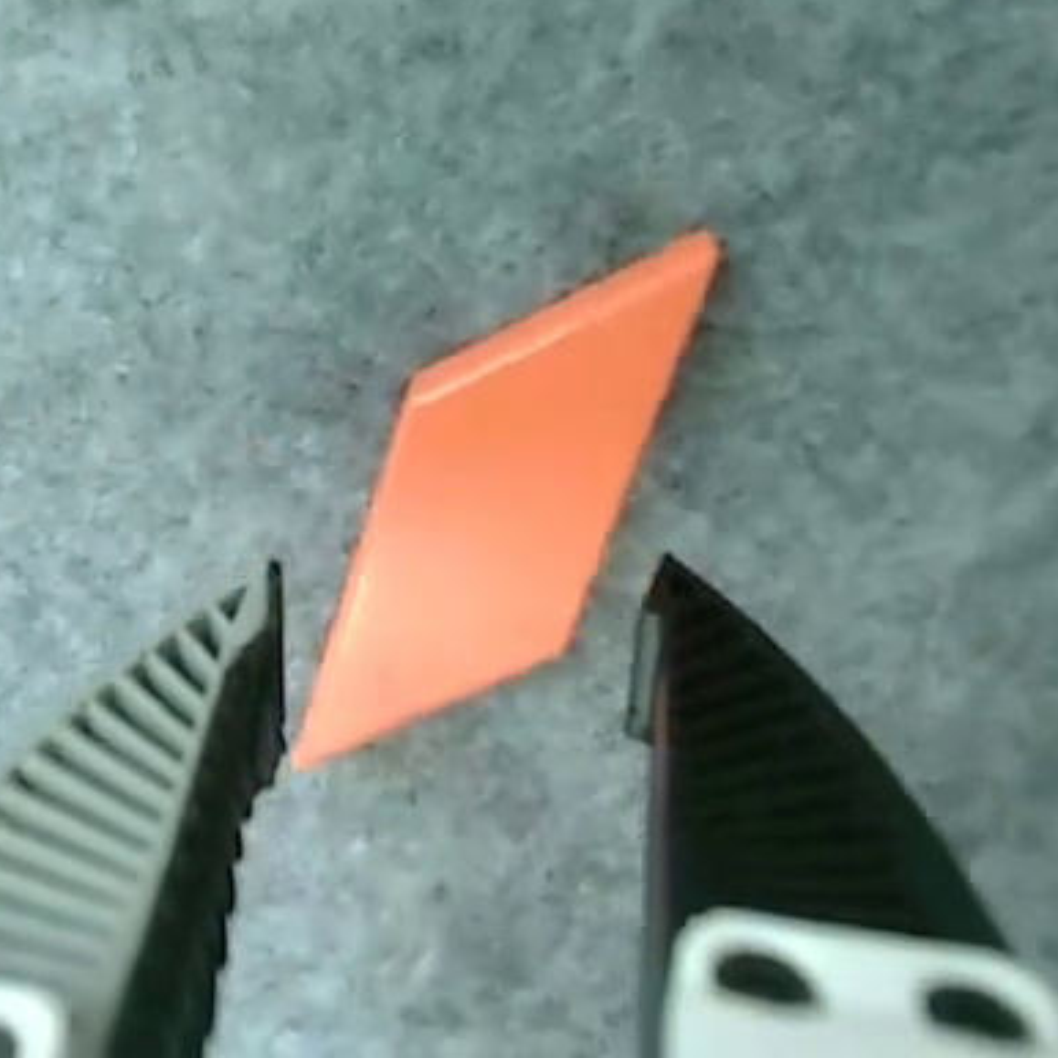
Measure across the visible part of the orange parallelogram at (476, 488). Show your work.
True span: about 2.5 cm
Edge pixels: (391, 455), (605, 539)
Apparent span = sqrt((605 - 391)^2 + (539 - 455)^2) = 230 px
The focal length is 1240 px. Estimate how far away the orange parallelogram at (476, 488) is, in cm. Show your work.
Distance = focal length * true span / apparent span = 1240 * 2.5 / 230 = 13.5 cm
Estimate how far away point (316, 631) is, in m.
0.146
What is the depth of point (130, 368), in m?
0.135
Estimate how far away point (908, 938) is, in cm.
7.7
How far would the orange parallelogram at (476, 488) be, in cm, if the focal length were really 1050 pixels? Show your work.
Distance = focal length * true span / apparent span = 1050 * 2.5 / 230 = 11.4 cm
